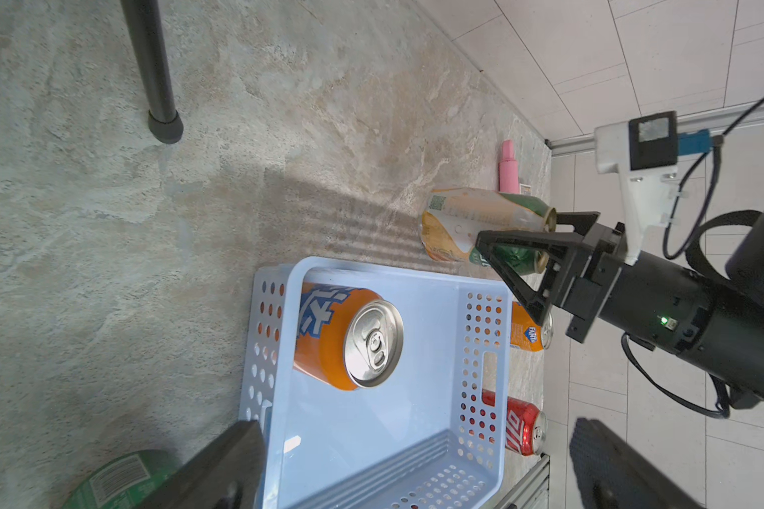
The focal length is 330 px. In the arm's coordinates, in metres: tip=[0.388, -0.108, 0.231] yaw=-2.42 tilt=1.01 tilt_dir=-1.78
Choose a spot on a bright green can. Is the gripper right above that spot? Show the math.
Bright green can: at (115, 489)
Going straight down, the gripper lands at: (172, 334)
Gap right in the picture: about -0.033 m
Gap up in the picture: about -0.068 m
Picture right, in the arm's axes = (cos(yaw), sin(yaw)) = (cos(-2.42), sin(-2.42)) = (-0.751, -0.661)
Picture up, in the arm's axes = (-sin(yaw), cos(yaw)) = (0.661, -0.751)
Move = gap right * picture right + gap up * picture up = -0.033 * (-0.751, -0.661) + (-0.068) * (0.661, -0.751) = (-0.020, 0.073) m
Goal = tip + move = (0.388, -0.108) + (-0.020, 0.073) = (0.368, -0.035) m
Distance to move = sqrt((-0.020)^2 + 0.073^2) = 0.076 m
Lined up (within 0.02 m)? 0.076 >= 0.02, so no
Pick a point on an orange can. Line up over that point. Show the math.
Orange can: at (351, 324)
Going straight down, the gripper lands at: (172, 334)
Gap right in the picture: about 0.061 m
Gap up in the picture: about 0.009 m
Picture right, in the arm's axes = (cos(yaw), sin(yaw)) = (cos(-2.42), sin(-2.42)) = (-0.751, -0.661)
Picture up, in the arm's axes = (-sin(yaw), cos(yaw)) = (0.661, -0.751)
Move = gap right * picture right + gap up * picture up = 0.061 * (-0.751, -0.661) + 0.009 * (0.661, -0.751) = (-0.040, -0.047) m
Goal = tip + move = (0.388, -0.108) + (-0.040, -0.047) = (0.348, -0.155) m
Distance to move = sqrt((-0.040)^2 + (-0.047)^2) = 0.062 m
Lined up to begin with (within 0.02 m)? 0.062 >= 0.02, so no
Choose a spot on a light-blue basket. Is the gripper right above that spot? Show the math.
Light-blue basket: at (391, 453)
Going straight down, the gripper lands at: (172, 334)
Gap right in the picture: about 0.221 m
Gap up in the picture: about -0.165 m
Picture right, in the arm's axes = (cos(yaw), sin(yaw)) = (cos(-2.42), sin(-2.42)) = (-0.751, -0.661)
Picture up, in the arm's axes = (-sin(yaw), cos(yaw)) = (0.661, -0.751)
Move = gap right * picture right + gap up * picture up = 0.221 * (-0.751, -0.661) + (-0.165) * (0.661, -0.751) = (-0.275, -0.022) m
Goal = tip + move = (0.388, -0.108) + (-0.275, -0.022) = (0.113, -0.130) m
Distance to move = sqrt((-0.275)^2 + (-0.022)^2) = 0.276 m
Lined up (within 0.02 m)? 0.276 >= 0.02, so no
